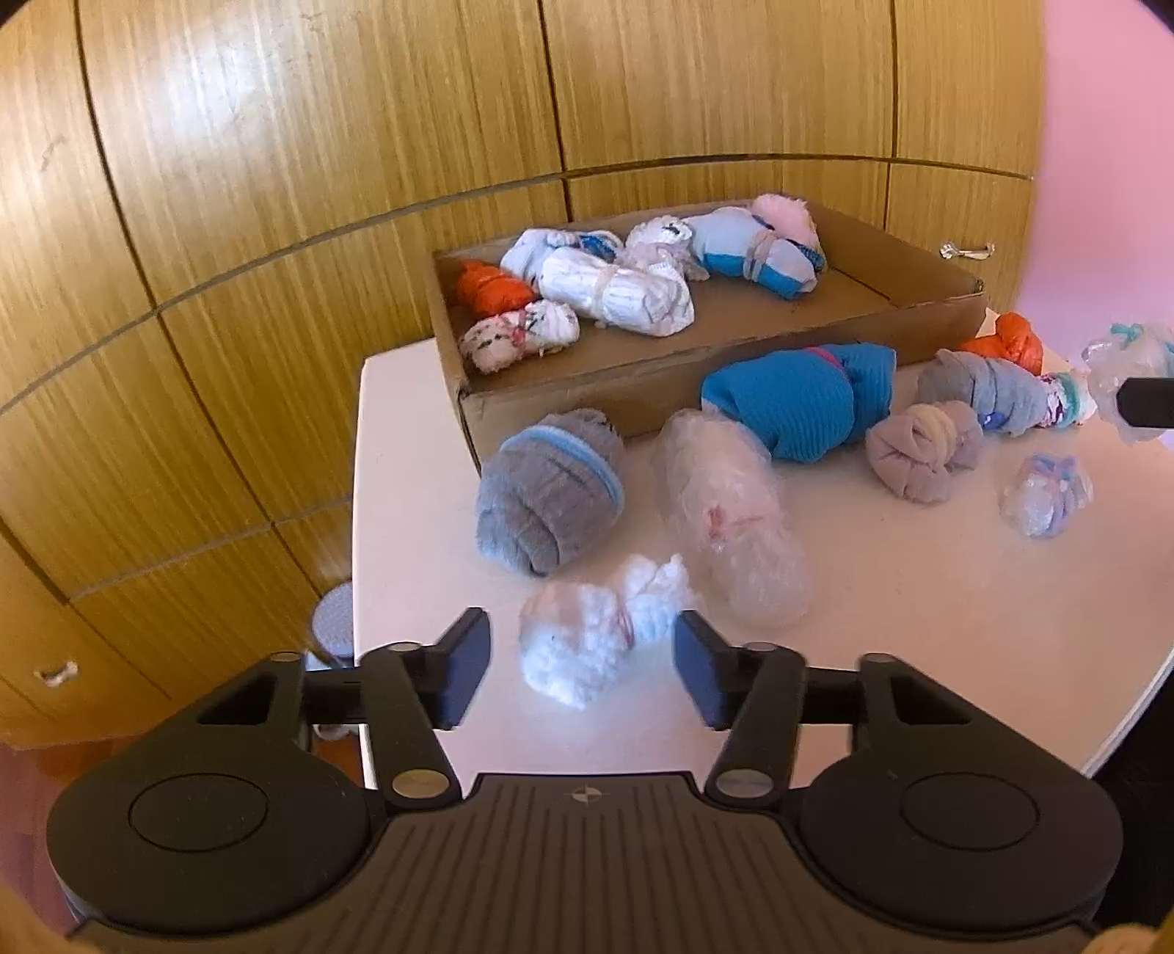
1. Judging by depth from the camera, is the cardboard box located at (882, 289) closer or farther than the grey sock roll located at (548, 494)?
farther
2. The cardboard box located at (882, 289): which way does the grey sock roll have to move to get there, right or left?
right
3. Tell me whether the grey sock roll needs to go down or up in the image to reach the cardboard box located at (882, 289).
up
